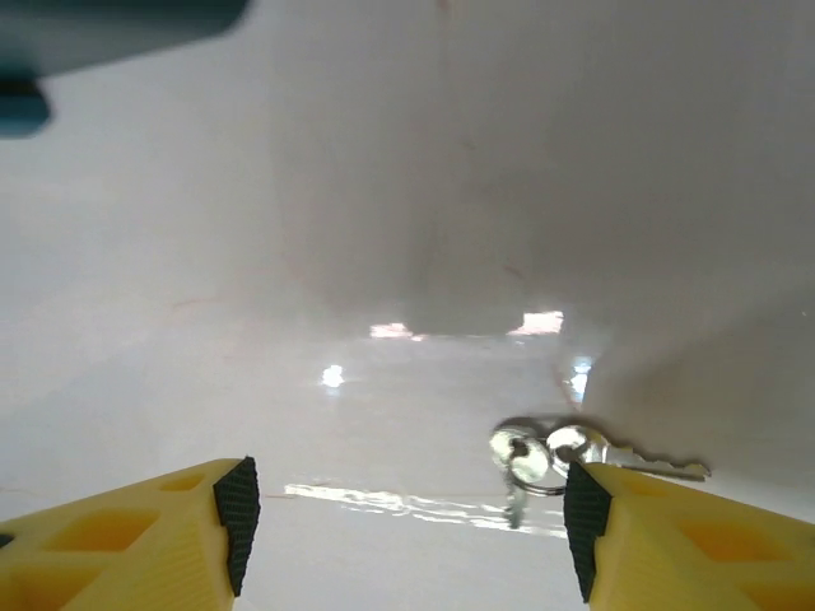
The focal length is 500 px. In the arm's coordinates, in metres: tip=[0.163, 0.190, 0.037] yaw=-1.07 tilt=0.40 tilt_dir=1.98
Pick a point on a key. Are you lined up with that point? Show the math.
Key: pixel (573, 442)
Going straight down, the gripper lands at: (453, 411)
Gap right in the image ≈ 0.026 m
Gap up in the image ≈ -0.001 m
Image right, in the arm's axes = (cos(yaw), sin(yaw)) = (cos(-1.07), sin(-1.07)) = (0.480, -0.877)
Image up, in the arm's axes = (-sin(yaw), cos(yaw)) = (0.877, 0.480)
Move = gap right × image right + gap up × image up = 0.026 × (0.480, -0.877) + (-0.001) × (0.877, 0.480) = (0.012, -0.023) m
New position = tip + move = (0.163, 0.190) + (0.012, -0.023) = (0.175, 0.167) m
Length of the move = √(0.012² + (-0.023)²) = 0.026 m
Lined up (within 0.02 m)? 0.026 ≥ 0.02, so no
